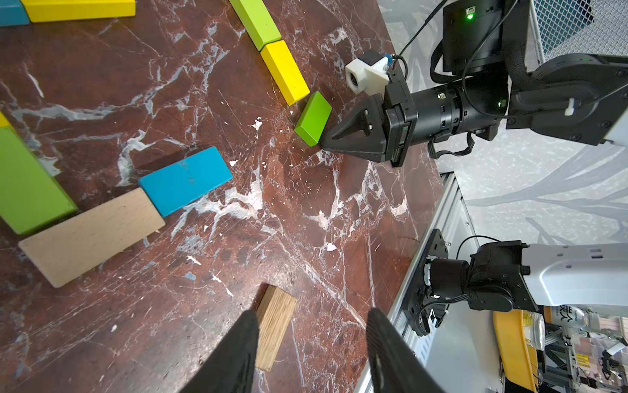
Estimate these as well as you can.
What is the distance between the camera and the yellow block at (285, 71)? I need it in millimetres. Approximately 247 millimetres
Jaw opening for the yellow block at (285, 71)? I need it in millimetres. Approximately 33 millimetres
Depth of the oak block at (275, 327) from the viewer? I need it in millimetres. Approximately 200 millimetres
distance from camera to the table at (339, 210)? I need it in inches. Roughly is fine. Approximately 12 inches
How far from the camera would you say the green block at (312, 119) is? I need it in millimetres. Approximately 266 millimetres
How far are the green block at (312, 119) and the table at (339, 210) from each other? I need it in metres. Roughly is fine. Approximately 0.12 metres
